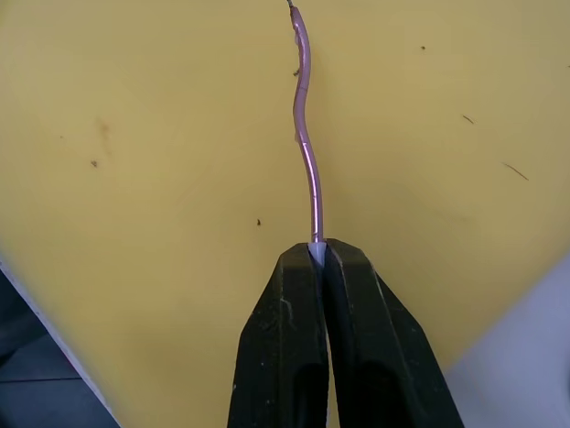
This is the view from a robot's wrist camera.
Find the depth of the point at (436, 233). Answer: about 11.4 centimetres
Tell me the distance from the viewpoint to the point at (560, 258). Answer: about 11.6 centimetres
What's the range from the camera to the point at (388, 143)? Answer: about 11.3 centimetres
